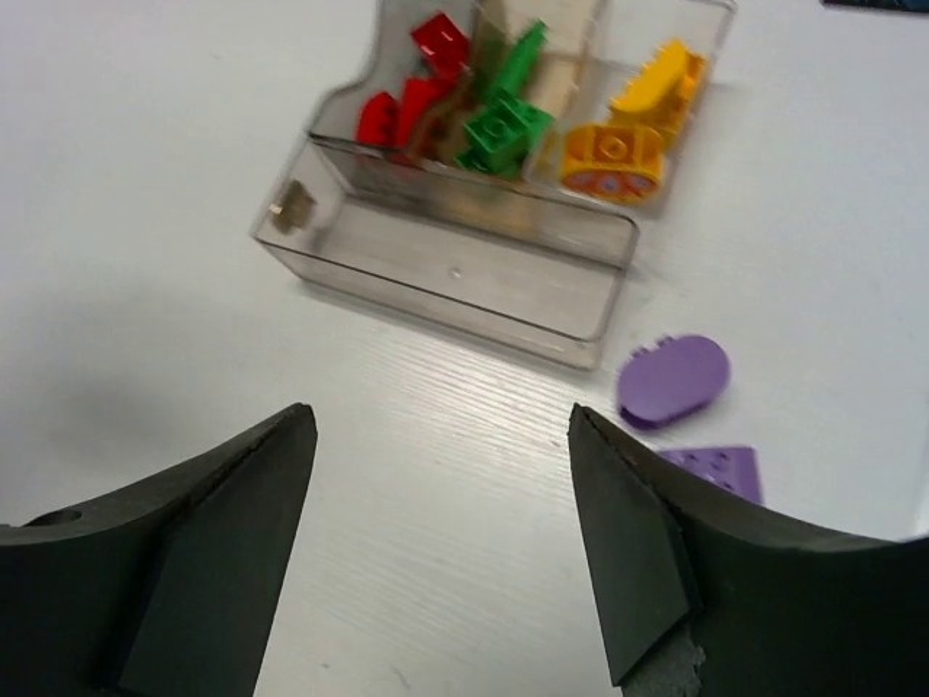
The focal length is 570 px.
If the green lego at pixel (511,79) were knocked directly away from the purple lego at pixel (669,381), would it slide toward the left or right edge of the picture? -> Left.
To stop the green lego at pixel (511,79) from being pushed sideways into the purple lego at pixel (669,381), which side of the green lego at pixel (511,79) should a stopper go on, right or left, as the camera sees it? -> Right.
